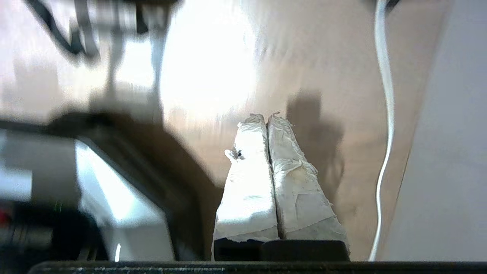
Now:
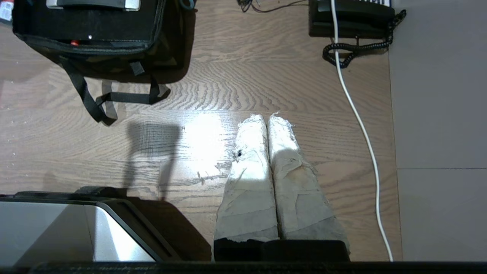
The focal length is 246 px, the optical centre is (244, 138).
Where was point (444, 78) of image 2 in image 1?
out of view
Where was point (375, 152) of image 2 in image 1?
[395, 119]
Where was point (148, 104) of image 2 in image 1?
[137, 38]
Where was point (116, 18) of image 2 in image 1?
out of view
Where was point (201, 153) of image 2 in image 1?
[199, 104]
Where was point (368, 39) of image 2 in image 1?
out of view
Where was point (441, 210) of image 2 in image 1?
[448, 199]
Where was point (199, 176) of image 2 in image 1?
[197, 128]
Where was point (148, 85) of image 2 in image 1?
[135, 11]
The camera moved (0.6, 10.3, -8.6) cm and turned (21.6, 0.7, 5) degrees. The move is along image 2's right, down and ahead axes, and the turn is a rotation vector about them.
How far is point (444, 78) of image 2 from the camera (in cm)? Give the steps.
Same point in image 1: out of view, so can't triangulate
Estimated depth ~ 48.1 cm
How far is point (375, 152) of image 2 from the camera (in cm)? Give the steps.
Same point in image 1: (395, 119)
Lens distortion: small
Corrected for the turn = (395, 119) rotated by (-21.6, -0.7, -5) degrees = (398, 200)
Parallax in y = 200 - 152 = 48 px
Pixels from centre = 200 - 138 = 62 px
Depth = (focal length * move down - pixels from centre * move ahead) / parallax = (246 * 10.3 - 62 * (-8.6)) / 48 = (2533.8 - (-533.2)) / 48 = 3067 / 48 = 63.9 cm
